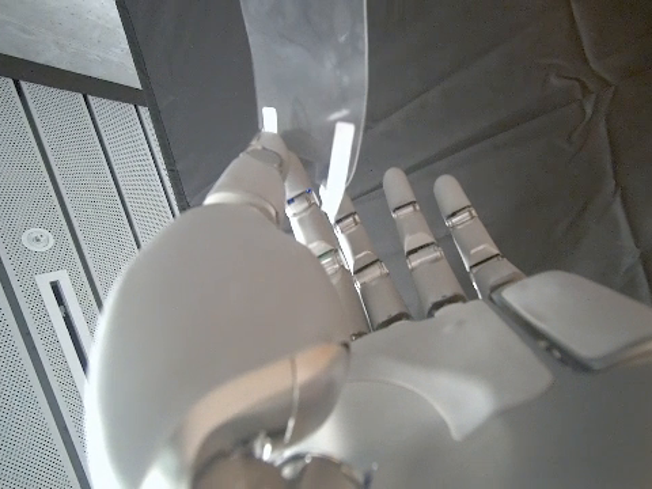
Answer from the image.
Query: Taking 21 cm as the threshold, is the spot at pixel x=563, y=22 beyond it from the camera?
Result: Yes
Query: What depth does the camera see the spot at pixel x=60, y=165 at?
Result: 118.6 cm
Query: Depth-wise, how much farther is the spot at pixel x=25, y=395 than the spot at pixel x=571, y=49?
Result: 57.9 cm
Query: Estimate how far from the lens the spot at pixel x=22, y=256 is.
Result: 102.8 cm
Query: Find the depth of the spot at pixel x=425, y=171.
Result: 45.5 cm
